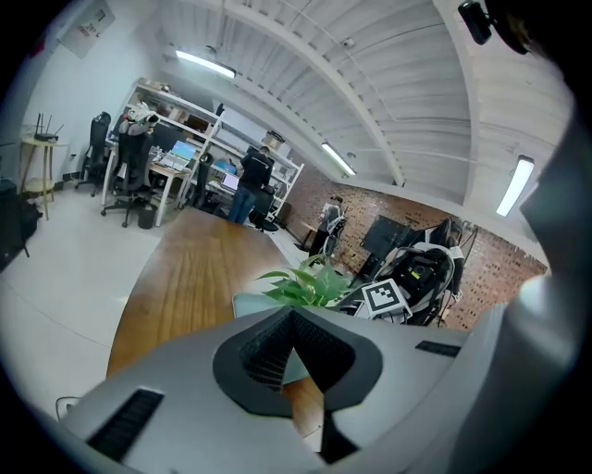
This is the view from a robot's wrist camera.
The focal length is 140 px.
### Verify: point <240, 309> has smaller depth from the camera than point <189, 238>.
yes

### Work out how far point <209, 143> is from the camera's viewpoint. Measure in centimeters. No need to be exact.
Point <209, 143> sits 218cm from the camera.

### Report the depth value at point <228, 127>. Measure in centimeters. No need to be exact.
The distance from the camera to point <228, 127> is 220cm.

